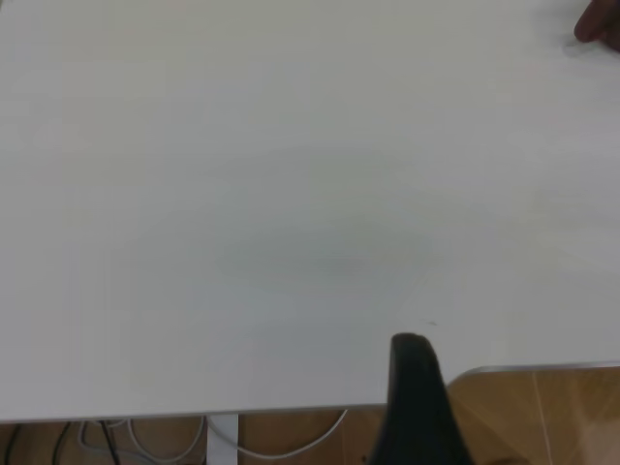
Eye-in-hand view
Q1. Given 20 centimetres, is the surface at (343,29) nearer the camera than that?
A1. Nope.

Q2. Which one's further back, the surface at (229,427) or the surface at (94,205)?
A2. surface at (229,427)

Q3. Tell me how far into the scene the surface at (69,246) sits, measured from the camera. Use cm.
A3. 50.6

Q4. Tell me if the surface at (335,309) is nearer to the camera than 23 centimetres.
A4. Nope.

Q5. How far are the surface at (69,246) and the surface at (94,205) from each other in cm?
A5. 4.2

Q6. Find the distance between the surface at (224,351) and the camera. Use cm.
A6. 46.7

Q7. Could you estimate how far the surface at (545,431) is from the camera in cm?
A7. 118.6

